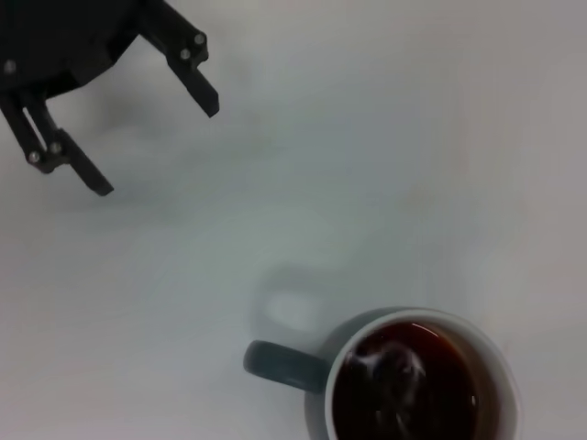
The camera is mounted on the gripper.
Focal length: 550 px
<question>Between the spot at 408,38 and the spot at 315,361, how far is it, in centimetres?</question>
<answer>22.7 centimetres</answer>
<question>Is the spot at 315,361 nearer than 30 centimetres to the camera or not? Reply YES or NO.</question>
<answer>YES</answer>
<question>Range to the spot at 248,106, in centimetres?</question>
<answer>35.0 centimetres</answer>
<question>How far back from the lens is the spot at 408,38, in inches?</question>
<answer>14.4 inches</answer>
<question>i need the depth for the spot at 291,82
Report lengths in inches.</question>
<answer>14.0 inches</answer>
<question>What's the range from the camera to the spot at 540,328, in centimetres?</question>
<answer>31.7 centimetres</answer>
